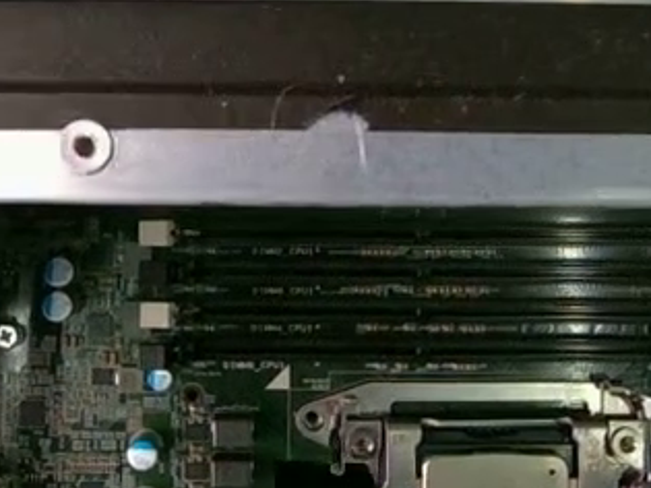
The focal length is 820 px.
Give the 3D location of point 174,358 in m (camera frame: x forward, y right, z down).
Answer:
(0.211, -0.039, 0.029)

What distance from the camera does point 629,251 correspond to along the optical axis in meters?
0.230

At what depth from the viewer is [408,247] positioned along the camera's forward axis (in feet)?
0.738

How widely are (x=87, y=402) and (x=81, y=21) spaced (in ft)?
0.549

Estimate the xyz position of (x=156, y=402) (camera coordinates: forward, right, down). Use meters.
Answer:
(0.221, -0.046, 0.042)

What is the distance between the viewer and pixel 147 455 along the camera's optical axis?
213mm

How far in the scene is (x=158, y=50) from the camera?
7.1cm

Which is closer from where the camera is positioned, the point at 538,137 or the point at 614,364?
the point at 538,137

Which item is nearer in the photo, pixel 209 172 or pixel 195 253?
pixel 209 172

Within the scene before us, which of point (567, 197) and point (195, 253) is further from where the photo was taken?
point (195, 253)

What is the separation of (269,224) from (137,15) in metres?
0.151

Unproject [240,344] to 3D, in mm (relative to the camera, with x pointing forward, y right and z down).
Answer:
(222, -23, 26)

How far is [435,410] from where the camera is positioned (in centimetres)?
22.6

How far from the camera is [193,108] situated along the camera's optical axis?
0.073 metres

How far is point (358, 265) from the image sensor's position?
22.3cm

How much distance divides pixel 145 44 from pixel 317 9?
1.6 centimetres

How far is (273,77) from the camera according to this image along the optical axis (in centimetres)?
7.2

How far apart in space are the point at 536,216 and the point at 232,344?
8.9cm

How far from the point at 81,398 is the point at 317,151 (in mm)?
167

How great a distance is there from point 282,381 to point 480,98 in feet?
0.523

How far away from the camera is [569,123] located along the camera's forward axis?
76 millimetres
